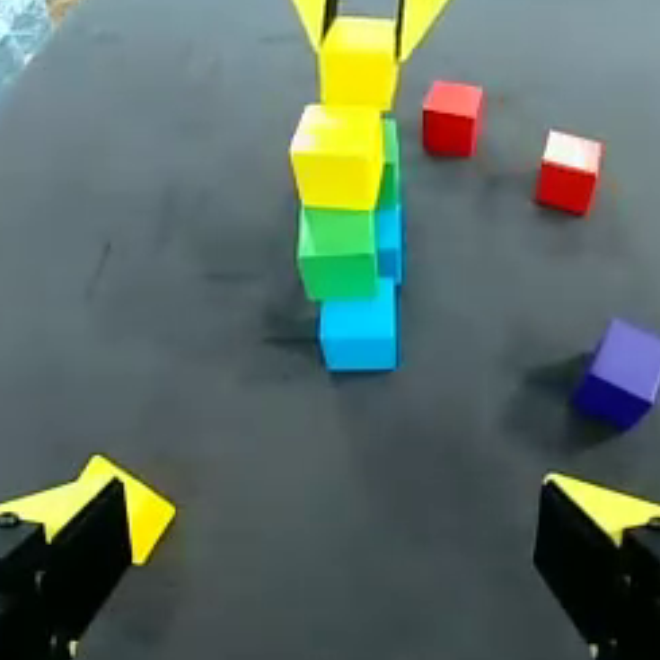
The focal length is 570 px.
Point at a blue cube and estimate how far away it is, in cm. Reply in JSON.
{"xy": [354, 330], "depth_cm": 22.8}
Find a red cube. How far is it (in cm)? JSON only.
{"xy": [451, 103], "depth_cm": 30.8}
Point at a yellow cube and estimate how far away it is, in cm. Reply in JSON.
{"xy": [338, 141], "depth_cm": 20.8}
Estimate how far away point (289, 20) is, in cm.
44.5
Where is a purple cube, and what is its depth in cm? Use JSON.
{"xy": [618, 391], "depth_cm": 20.1}
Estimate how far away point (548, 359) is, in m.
0.242
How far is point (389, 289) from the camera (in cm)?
23.7
